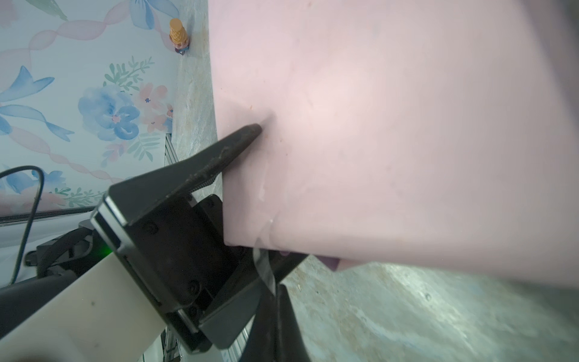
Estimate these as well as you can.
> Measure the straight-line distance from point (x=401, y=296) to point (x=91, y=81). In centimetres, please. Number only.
72.5
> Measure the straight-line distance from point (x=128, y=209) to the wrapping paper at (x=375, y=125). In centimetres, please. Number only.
11.2
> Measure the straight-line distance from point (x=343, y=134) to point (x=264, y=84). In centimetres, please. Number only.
5.2
